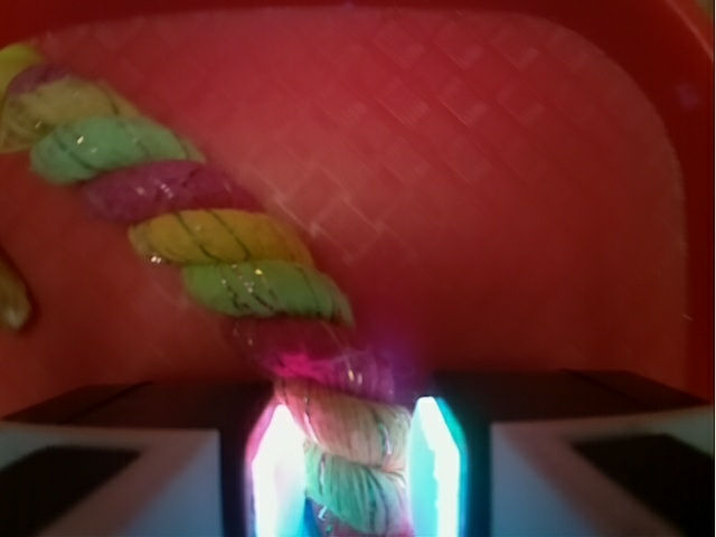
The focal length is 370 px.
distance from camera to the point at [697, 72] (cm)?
Around 6.9 centimeters

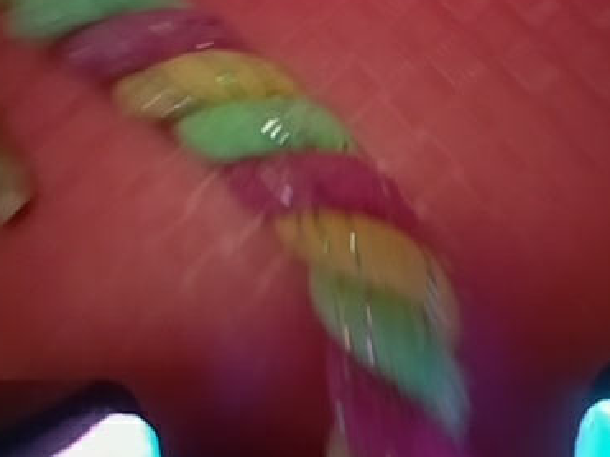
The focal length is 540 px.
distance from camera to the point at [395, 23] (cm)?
Around 8.8 centimeters

